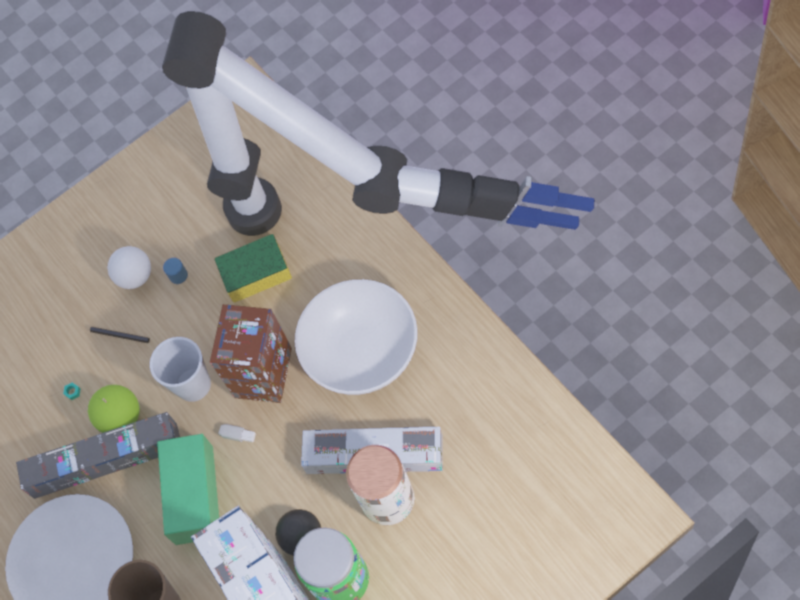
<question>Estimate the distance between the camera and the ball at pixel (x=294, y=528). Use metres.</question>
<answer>1.61 m</answer>
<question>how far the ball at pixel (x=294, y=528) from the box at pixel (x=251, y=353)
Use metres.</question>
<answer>0.21 m</answer>
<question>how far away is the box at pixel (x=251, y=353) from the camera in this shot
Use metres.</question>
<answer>1.63 m</answer>
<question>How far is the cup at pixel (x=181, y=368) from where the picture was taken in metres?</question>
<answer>1.76 m</answer>
